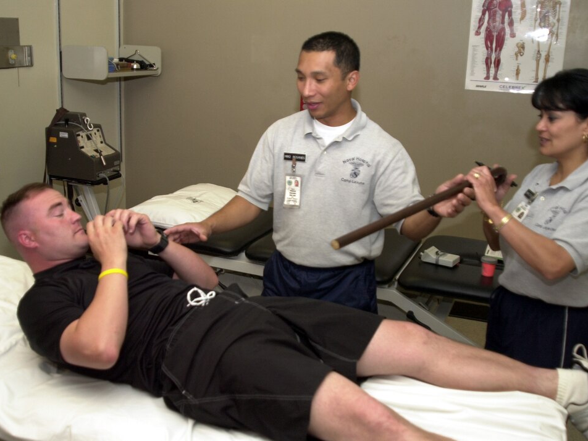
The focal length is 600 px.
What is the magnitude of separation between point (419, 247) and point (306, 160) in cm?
99

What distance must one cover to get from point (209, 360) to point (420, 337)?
23.5 inches

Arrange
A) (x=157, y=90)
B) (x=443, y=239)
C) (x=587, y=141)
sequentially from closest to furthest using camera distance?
(x=587, y=141)
(x=443, y=239)
(x=157, y=90)

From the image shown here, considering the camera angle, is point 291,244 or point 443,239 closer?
point 291,244

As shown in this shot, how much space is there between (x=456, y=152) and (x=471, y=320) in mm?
1005

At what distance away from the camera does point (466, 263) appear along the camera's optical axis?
8.69ft

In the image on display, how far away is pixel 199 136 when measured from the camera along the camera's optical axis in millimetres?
3795

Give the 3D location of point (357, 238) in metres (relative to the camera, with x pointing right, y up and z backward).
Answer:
(0.16, -0.04, -1.46)

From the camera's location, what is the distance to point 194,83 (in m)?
3.71

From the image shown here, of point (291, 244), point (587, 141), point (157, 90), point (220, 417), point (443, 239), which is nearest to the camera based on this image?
point (220, 417)

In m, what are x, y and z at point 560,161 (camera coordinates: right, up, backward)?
(0.81, 0.18, -1.83)

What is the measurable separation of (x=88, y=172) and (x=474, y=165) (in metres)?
2.06

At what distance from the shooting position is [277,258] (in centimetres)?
222

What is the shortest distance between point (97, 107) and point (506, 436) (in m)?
3.03

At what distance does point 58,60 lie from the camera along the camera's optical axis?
3219 millimetres

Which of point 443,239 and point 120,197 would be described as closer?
point 443,239

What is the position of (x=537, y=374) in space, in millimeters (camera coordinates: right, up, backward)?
(665, -421, -1637)

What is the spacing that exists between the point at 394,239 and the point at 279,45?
1417mm

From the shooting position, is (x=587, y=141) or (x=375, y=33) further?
(x=375, y=33)

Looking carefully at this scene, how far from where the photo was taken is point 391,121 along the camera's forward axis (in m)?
3.42

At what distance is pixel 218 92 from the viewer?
3684 millimetres

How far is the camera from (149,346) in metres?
1.61

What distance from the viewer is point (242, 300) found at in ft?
5.59
